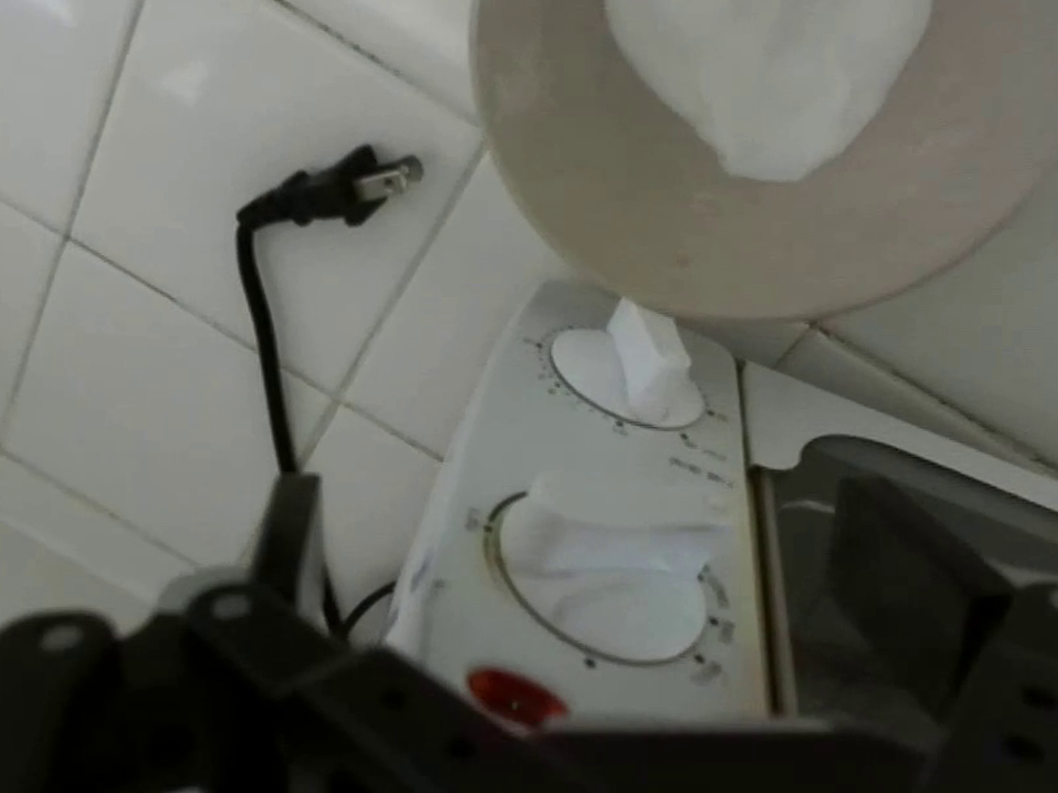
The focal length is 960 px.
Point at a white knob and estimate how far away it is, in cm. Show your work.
Position in the image: (626, 363)
Edges: (589, 399), (683, 346)
Apparent size = √((683 − 589)² + (399 − 346)²) = 108 px
Physical size ≈ 2.5 cm
Distance = focal length × physical size / apparent size = 960 × 2.5 / 108 = 22.2 cm
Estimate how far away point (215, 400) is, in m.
0.356
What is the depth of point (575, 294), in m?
0.269
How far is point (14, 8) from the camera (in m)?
0.300
